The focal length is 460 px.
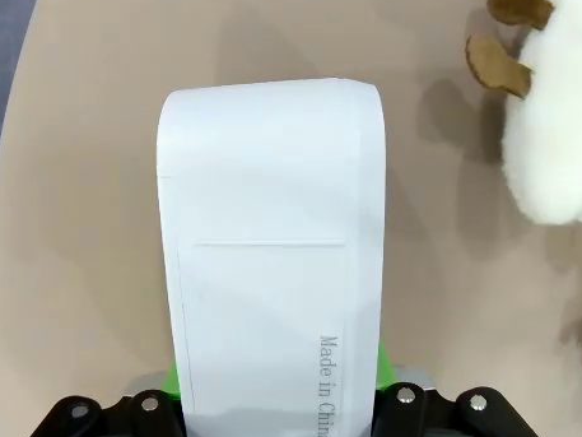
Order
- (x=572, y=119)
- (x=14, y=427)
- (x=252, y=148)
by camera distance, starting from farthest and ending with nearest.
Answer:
(x=14, y=427) > (x=572, y=119) > (x=252, y=148)

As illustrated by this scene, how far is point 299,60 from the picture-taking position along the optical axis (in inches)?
5.92

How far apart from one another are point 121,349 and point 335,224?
4.74 inches

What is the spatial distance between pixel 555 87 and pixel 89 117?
0.155 meters

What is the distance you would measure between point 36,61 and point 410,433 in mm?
166

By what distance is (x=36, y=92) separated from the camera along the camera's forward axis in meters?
0.146

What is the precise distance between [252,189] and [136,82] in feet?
0.278

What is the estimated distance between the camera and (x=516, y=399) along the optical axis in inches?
7.37

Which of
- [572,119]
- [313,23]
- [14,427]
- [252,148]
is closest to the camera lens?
[252,148]

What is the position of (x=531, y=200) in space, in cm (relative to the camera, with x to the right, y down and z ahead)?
(7.7, -0.5, 13.5)

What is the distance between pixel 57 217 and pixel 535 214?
6.63 inches

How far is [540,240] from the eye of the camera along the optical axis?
0.558ft

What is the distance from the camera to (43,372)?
6.73 inches

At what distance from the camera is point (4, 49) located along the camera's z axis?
93.7 cm

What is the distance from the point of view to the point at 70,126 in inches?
5.91

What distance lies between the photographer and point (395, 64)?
0.152 metres

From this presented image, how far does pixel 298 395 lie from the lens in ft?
0.331

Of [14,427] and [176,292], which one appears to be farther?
[14,427]

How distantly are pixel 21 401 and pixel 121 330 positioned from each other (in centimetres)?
7.0

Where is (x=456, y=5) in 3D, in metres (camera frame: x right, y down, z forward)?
(0.061, -0.076, 0.148)

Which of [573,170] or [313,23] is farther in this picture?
[313,23]

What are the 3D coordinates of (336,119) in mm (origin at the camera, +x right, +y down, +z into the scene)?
(9, -19, 87)
